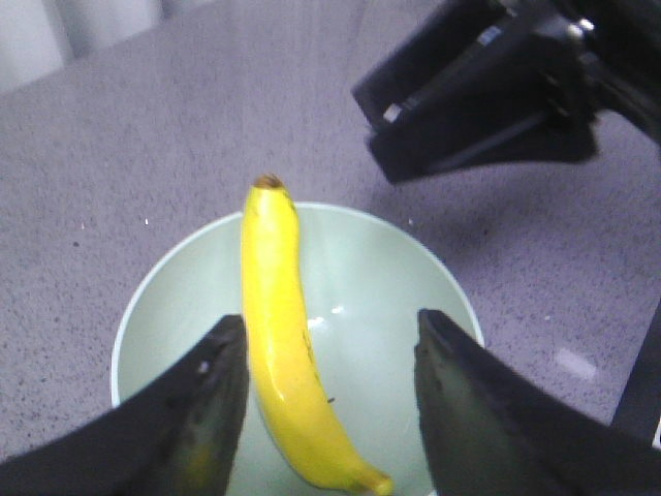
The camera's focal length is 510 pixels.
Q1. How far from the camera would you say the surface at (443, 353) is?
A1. roughly 0.094 meters

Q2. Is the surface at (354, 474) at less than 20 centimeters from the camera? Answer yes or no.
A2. no

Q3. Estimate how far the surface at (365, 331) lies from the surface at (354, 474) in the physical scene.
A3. roughly 0.110 meters

